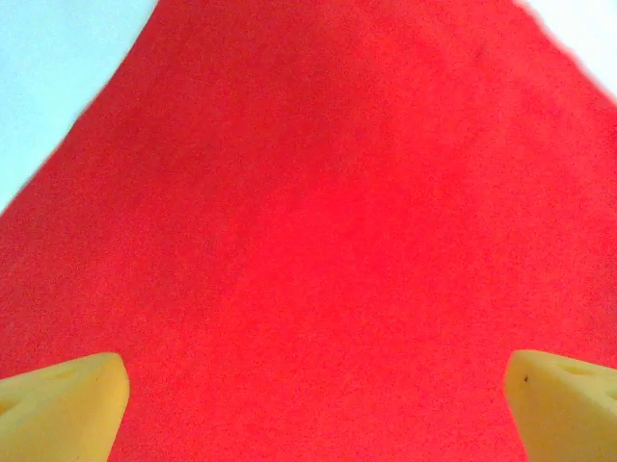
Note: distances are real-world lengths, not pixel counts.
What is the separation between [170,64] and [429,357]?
0.23 m

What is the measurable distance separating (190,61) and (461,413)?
0.887 feet

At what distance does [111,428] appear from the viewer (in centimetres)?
8.9

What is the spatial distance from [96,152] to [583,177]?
0.37 m

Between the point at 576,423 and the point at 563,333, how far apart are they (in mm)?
276

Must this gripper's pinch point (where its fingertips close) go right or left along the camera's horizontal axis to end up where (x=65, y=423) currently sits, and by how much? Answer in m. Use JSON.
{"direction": "left", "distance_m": 0.049}

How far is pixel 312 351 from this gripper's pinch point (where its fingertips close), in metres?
0.12

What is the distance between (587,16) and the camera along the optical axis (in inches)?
13.76

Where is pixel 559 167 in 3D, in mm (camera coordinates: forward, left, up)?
(312, -208, 52)

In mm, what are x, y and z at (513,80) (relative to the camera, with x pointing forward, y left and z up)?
(298, -162, 119)

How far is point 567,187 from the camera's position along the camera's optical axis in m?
0.32

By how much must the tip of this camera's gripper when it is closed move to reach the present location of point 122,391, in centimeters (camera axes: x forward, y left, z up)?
(0.1, 4.8, -0.5)

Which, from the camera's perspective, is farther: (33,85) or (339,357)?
(339,357)

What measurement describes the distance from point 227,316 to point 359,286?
79mm

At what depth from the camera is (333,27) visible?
23.3cm

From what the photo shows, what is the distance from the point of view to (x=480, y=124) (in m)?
0.28

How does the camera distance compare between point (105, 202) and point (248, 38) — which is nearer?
point (105, 202)

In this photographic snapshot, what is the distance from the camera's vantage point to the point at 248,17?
211 millimetres

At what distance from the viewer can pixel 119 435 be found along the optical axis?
168mm

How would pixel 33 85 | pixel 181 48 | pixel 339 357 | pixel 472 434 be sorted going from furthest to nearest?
pixel 472 434
pixel 339 357
pixel 181 48
pixel 33 85

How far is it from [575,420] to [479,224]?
21.5 centimetres

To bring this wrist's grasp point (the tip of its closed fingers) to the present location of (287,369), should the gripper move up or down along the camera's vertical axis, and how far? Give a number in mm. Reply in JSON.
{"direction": "down", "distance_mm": 40}

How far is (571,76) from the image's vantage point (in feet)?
1.08

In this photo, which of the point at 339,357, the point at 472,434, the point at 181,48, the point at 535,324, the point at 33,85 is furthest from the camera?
the point at 535,324

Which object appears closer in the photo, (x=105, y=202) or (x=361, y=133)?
(x=105, y=202)

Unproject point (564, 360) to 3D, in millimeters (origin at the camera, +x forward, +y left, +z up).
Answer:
(83, -57, -29)

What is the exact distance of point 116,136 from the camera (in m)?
0.18
